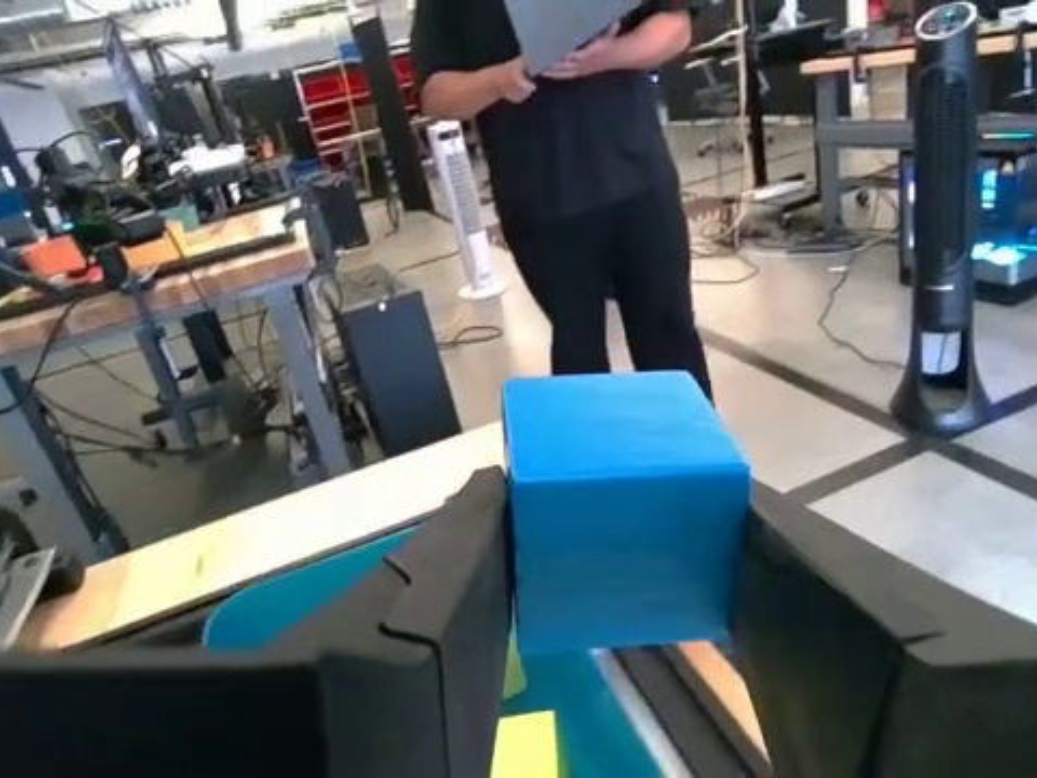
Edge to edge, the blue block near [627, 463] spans 3.0 centimetres.
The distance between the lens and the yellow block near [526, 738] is 22.5 centimetres.
